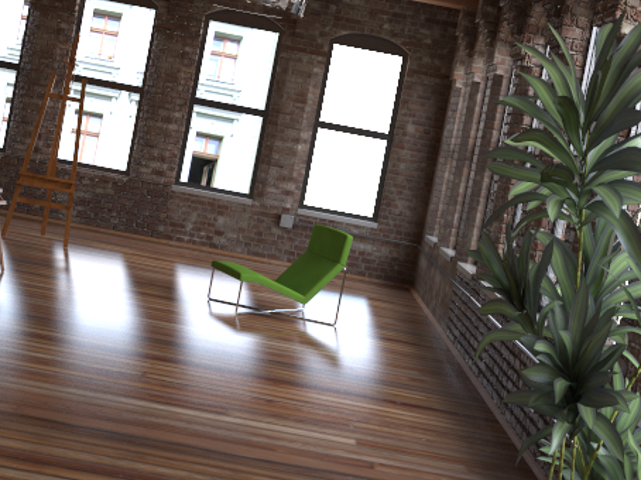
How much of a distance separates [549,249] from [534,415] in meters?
3.27

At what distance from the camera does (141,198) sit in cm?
1459

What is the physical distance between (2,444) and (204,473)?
2.88 ft

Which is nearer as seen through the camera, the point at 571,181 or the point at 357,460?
the point at 571,181

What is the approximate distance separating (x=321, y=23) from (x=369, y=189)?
2045 millimetres

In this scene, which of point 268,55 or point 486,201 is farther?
point 268,55

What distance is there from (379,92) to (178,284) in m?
4.41

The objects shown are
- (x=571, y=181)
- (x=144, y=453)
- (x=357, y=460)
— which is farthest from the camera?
(x=357, y=460)

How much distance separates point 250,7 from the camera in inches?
341

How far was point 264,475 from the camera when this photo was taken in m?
5.73

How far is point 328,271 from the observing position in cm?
1055

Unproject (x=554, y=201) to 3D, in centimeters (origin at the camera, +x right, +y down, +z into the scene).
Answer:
(70, -12, 374)

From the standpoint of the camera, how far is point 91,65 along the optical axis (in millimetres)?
14636

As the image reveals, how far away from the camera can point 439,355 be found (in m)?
10.2

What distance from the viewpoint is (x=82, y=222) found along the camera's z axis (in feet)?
47.9

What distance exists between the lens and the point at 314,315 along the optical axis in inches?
435

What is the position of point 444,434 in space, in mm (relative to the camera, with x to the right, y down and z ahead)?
(712, 1116, 7276)

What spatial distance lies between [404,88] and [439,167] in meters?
1.10

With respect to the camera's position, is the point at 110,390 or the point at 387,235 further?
the point at 387,235

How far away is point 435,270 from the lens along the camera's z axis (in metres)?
12.8

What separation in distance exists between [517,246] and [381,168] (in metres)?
6.29

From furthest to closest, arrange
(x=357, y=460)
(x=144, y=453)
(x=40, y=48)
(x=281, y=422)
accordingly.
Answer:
(x=40, y=48), (x=281, y=422), (x=357, y=460), (x=144, y=453)

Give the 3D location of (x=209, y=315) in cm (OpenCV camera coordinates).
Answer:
(-88, 60, 996)
